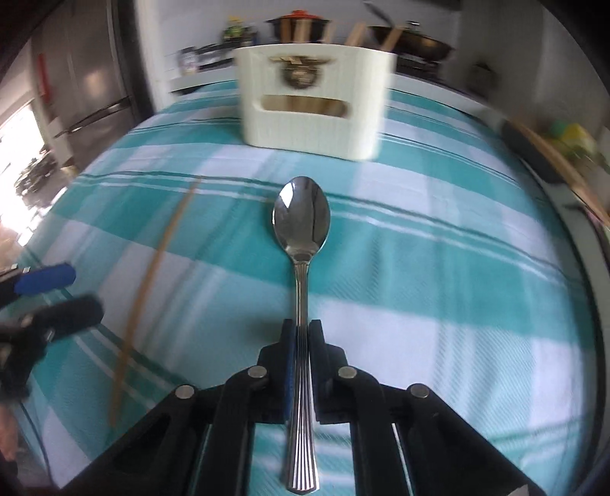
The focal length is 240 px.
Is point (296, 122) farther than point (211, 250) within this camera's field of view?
Yes

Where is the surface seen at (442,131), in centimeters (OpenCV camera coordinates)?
(26.1, -24.4, 32.3)

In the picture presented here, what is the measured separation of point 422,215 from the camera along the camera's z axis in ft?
0.608

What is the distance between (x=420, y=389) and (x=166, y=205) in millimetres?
239

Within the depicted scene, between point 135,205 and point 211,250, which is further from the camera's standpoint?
point 135,205

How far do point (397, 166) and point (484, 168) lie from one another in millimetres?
176

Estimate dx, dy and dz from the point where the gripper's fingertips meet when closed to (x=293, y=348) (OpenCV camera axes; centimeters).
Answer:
(-0.4, 0.0, -3.4)

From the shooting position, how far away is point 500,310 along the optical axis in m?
0.129

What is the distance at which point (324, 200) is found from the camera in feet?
0.547

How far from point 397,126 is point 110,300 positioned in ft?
1.415

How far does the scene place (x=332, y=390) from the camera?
0.076 m

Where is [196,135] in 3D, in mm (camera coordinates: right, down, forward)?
(-161, -196, 295)

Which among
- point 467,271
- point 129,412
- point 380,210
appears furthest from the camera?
point 380,210

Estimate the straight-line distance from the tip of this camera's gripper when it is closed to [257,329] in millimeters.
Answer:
26

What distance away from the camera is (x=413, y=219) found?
0.182 meters

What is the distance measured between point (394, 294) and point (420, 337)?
0.033m

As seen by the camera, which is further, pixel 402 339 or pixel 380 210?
pixel 380 210

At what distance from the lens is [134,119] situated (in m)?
0.618

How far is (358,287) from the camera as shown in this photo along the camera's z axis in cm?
14.5

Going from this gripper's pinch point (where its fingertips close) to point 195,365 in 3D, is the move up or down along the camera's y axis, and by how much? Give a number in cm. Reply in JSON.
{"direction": "down", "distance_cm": 2.1}

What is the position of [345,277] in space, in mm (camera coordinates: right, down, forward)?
(29, 9, 150)

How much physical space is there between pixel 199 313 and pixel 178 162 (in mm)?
215

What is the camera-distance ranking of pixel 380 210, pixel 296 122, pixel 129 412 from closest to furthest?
pixel 129 412
pixel 380 210
pixel 296 122

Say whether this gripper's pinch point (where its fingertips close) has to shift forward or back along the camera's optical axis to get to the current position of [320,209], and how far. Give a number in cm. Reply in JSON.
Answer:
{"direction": "forward", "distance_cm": 3.5}

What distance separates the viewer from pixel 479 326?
12.4 centimetres

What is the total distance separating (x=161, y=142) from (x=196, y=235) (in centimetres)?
26.2

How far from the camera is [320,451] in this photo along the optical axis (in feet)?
0.293
